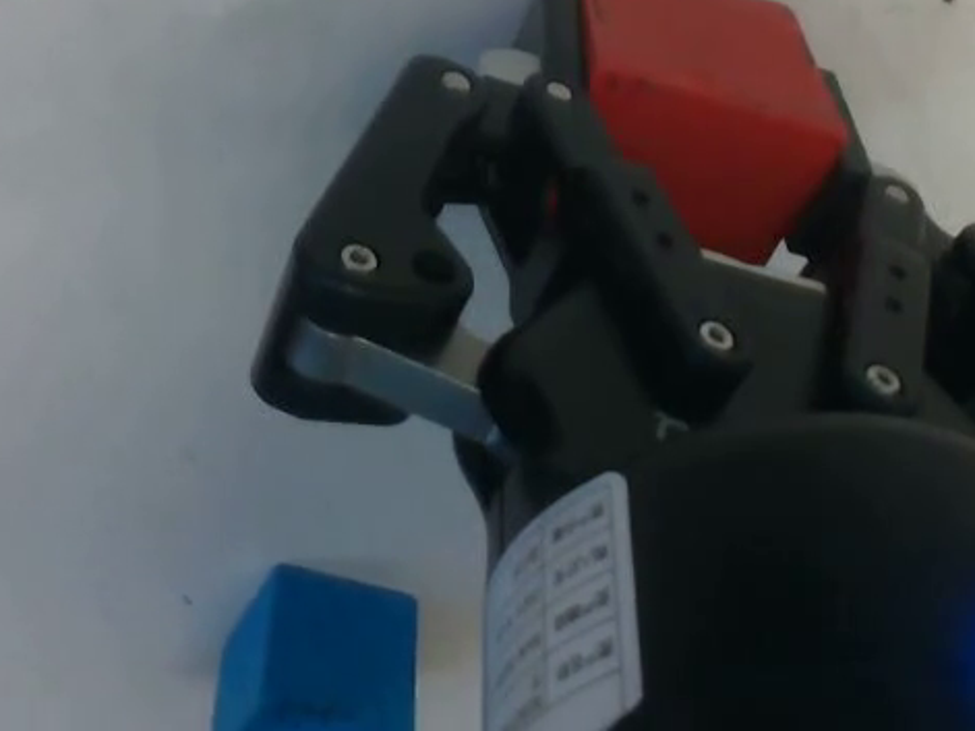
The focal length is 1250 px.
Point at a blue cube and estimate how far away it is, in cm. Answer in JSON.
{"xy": [323, 647], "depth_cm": 38.6}
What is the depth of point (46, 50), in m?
0.276
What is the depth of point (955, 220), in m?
0.325
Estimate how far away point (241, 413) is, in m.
0.355
